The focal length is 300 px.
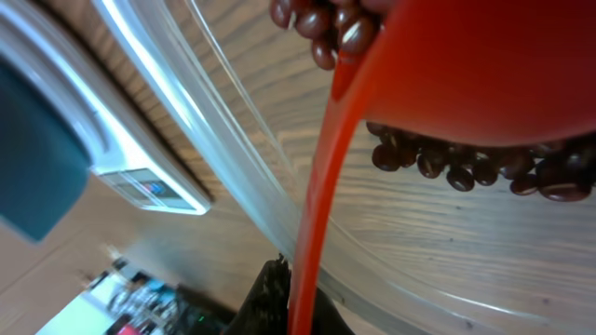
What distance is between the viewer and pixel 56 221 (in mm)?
223

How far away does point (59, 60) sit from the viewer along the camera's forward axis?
0.19 metres

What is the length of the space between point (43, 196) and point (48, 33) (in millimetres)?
104

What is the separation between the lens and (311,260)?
0.07m

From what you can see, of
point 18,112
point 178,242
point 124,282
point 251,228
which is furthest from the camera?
point 124,282

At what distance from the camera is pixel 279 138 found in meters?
0.16

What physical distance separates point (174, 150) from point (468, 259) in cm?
21.2

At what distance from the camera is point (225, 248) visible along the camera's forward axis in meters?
0.34

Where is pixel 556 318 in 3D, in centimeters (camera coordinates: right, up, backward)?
(12.6, -7.4, -14.5)

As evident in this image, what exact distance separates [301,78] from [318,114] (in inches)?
0.72

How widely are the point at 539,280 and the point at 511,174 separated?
3.90 inches

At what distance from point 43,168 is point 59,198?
29mm

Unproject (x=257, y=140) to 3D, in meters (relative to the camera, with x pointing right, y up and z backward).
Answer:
(-0.022, 0.015, -0.176)

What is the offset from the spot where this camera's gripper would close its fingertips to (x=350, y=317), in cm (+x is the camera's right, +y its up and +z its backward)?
(5.2, -10.8, -18.8)

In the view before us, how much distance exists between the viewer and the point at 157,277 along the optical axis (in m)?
0.81

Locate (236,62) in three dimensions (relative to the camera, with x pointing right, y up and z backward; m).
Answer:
(-0.028, 0.049, -0.143)

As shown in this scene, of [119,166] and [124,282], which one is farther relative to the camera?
[124,282]

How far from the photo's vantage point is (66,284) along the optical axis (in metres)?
0.89

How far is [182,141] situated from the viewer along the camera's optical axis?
225 mm

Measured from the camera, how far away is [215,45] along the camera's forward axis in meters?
0.14

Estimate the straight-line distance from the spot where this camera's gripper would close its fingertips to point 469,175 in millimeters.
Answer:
58

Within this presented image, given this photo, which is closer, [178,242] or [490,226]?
[490,226]

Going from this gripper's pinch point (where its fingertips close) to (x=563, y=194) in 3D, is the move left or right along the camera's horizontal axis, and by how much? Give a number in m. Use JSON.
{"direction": "right", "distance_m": 0.058}

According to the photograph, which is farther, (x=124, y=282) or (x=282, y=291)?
(x=124, y=282)

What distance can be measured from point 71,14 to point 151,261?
612 mm

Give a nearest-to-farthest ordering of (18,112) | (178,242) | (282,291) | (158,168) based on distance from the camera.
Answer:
(282,291)
(18,112)
(158,168)
(178,242)

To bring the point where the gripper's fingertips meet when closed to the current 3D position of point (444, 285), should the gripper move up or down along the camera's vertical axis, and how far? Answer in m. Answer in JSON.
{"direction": "down", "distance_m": 0.034}
